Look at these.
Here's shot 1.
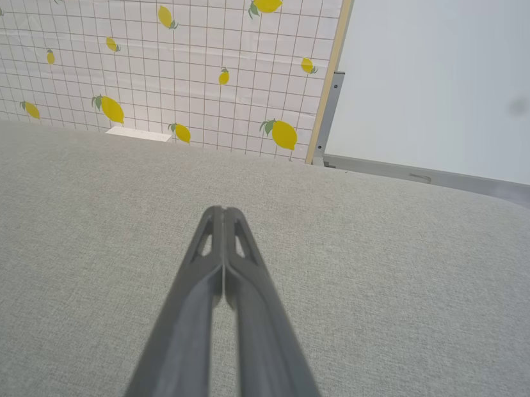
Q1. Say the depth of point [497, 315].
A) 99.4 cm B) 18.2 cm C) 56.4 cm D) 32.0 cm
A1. D)

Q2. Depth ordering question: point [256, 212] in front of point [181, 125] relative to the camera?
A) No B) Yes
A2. B)

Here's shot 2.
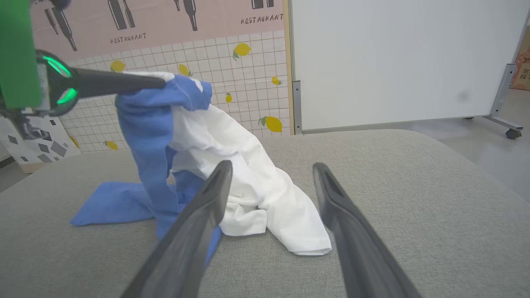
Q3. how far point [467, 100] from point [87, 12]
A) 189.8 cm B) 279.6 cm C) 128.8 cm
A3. A)

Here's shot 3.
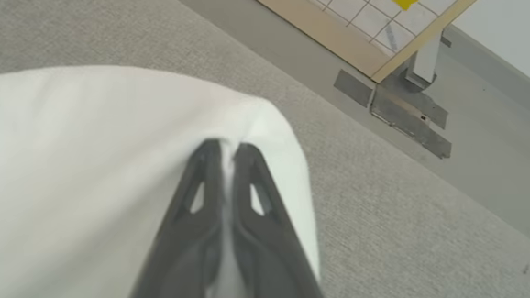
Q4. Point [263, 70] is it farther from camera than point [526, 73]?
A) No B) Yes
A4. A)

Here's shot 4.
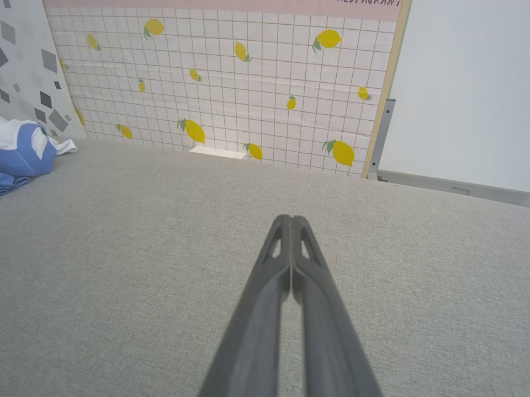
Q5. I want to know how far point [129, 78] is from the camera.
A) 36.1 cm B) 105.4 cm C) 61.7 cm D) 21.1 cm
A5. B)

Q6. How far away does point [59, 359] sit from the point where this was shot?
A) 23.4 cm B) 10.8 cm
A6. A)

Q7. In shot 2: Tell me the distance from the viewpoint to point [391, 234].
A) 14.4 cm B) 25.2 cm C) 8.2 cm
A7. B)

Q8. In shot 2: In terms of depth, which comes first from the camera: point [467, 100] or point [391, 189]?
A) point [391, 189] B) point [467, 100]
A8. A)

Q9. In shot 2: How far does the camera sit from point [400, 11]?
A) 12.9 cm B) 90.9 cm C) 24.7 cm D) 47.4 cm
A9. B)

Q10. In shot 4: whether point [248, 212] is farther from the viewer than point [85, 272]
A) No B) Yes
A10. B)

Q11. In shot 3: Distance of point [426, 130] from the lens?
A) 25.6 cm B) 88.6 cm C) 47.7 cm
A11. B)

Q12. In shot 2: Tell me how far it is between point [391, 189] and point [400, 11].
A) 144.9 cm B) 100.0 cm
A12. B)

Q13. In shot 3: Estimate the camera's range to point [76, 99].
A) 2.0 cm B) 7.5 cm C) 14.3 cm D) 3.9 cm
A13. C)

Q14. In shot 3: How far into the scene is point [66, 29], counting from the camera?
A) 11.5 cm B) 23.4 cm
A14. B)

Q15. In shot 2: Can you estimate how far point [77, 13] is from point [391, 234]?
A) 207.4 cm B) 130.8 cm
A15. B)

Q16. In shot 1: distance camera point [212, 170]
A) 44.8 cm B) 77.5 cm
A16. A)

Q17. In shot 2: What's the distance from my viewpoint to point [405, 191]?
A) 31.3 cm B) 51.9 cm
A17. A)

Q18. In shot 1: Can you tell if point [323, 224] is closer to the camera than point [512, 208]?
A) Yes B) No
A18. A)

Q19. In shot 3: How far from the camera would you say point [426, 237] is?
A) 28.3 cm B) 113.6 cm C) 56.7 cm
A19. A)

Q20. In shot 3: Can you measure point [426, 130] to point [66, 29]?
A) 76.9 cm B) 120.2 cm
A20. A)

